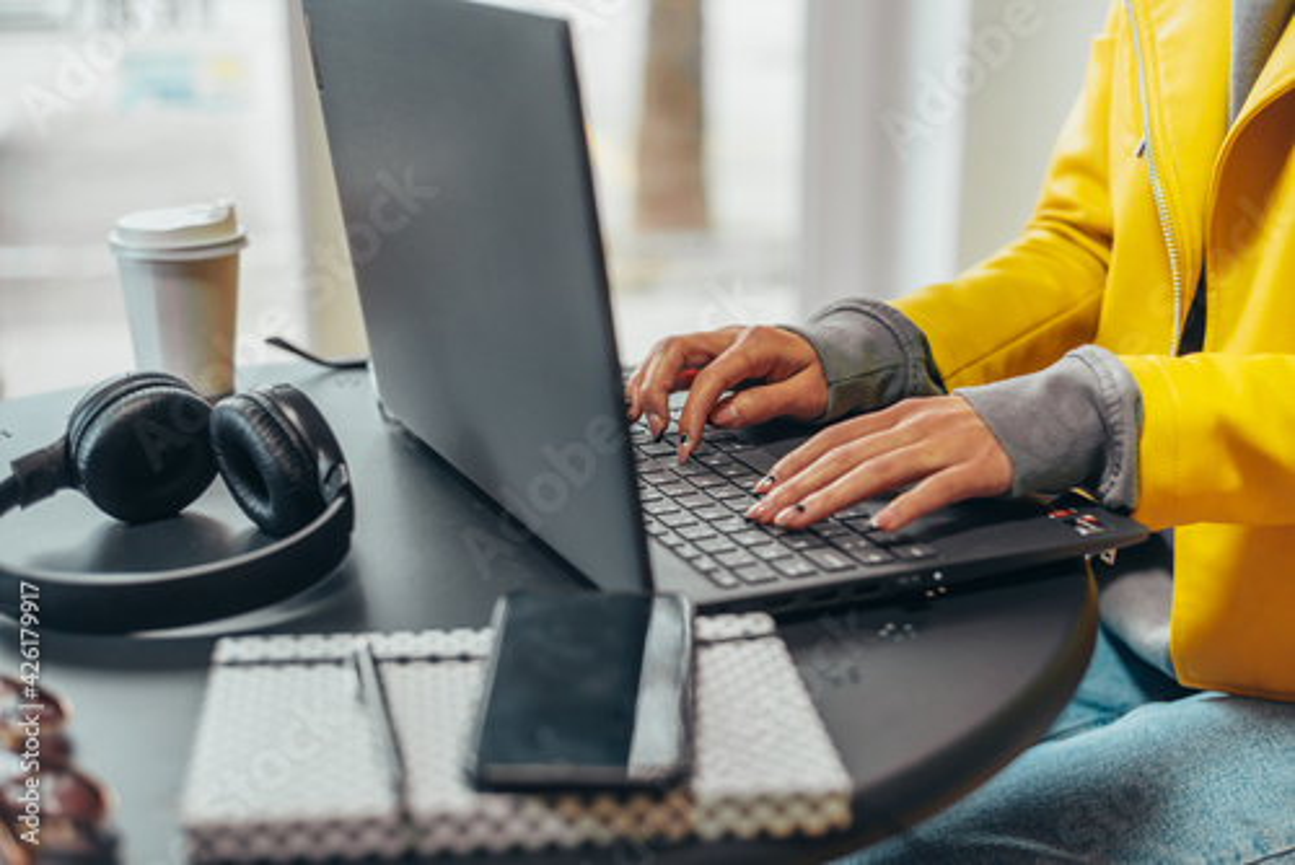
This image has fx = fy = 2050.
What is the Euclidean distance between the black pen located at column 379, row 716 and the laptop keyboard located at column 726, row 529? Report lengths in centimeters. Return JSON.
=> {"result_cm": 22.7}
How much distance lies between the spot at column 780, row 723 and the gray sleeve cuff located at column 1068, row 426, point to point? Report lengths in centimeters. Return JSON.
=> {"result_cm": 26.8}
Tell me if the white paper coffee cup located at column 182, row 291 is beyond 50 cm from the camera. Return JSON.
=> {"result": true}
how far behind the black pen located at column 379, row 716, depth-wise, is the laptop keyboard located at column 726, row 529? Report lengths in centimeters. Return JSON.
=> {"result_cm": 16.4}
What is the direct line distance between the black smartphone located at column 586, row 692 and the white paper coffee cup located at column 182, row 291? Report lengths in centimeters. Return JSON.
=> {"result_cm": 51.9}
